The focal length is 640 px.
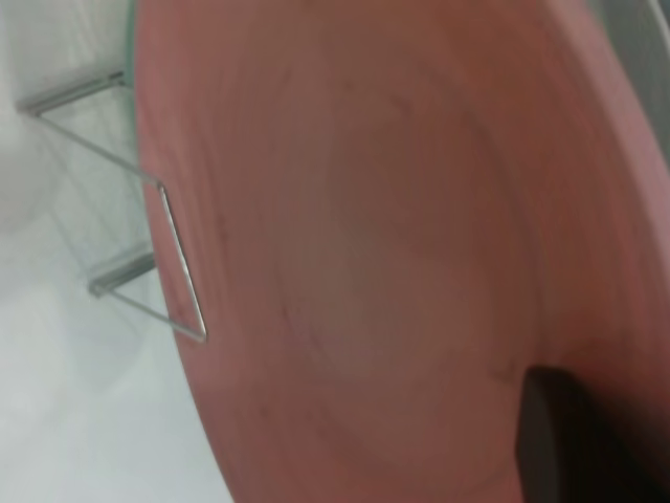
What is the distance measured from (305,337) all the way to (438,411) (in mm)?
61

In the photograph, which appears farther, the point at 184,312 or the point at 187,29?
the point at 184,312

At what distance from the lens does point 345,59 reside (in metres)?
0.170

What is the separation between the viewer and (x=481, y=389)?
17.4 cm

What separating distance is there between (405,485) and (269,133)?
12.4 cm

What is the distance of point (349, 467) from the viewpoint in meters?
0.227

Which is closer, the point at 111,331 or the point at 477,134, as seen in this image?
the point at 477,134

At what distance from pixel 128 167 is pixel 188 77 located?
0.089 metres

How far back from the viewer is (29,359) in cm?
29.1

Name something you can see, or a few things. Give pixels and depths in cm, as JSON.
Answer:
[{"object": "white table", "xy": [74, 419], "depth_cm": 31.3}, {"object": "plate rack", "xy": [130, 271], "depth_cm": 31.4}, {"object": "pink plate", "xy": [398, 241], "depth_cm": 18.2}]

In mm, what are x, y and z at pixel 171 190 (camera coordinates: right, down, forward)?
(-64, -27, 259)

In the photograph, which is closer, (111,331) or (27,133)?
(27,133)

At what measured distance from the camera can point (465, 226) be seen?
0.521ft

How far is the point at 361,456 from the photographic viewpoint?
0.735ft

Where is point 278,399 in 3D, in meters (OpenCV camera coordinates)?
(-0.020, 0.056, 0.250)

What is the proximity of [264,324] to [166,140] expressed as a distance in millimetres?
81

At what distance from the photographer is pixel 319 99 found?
0.611ft

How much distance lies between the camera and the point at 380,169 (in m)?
0.177
